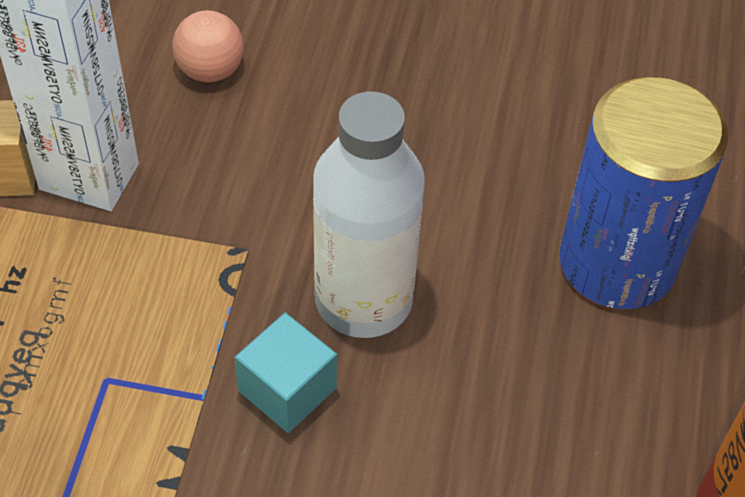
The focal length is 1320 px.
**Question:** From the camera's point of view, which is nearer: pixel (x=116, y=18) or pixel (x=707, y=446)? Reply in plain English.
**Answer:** Between pixel (x=707, y=446) and pixel (x=116, y=18), the nearer to the camera turns out to be pixel (x=707, y=446).

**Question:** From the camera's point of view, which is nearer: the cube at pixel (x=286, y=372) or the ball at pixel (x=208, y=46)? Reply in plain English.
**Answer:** Between the ball at pixel (x=208, y=46) and the cube at pixel (x=286, y=372), the nearer to the camera turns out to be the cube.

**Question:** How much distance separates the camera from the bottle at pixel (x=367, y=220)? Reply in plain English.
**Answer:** From the lens, the bottle at pixel (x=367, y=220) is about 62.4 cm away.

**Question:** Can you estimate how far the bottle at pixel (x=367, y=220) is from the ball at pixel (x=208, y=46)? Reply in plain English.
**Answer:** Measured point to point, the ball at pixel (x=208, y=46) and the bottle at pixel (x=367, y=220) are 21.0 cm apart.

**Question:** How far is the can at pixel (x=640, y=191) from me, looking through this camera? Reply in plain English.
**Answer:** The estimated depth of the can at pixel (x=640, y=191) from the camera is 63.7 cm.

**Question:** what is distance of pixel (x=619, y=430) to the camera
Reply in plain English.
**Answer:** The z-distance from the camera to pixel (x=619, y=430) is 68.3 cm.

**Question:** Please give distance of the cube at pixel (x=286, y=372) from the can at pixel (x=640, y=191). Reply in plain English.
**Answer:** From the cube at pixel (x=286, y=372) to the can at pixel (x=640, y=191) it is 19.4 cm.

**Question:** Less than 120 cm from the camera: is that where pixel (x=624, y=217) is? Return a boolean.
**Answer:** True

